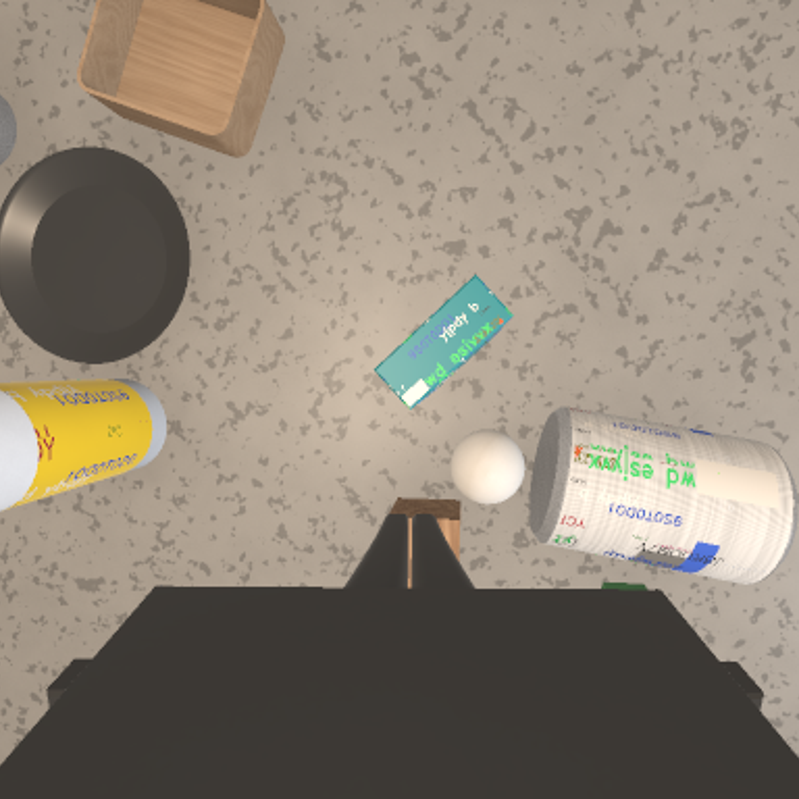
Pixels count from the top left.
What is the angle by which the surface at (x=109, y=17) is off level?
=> 89 degrees
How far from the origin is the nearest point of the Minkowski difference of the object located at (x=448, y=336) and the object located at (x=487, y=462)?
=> 1.3 inches
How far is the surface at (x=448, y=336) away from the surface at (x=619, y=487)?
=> 4.6 inches
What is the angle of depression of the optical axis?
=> 81 degrees
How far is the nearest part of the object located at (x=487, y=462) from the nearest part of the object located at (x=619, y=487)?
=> 0.3 inches
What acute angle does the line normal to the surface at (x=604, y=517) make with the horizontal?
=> 76 degrees
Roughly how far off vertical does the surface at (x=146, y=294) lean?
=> 88 degrees
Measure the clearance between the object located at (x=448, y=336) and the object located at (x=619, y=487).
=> 2.1 inches
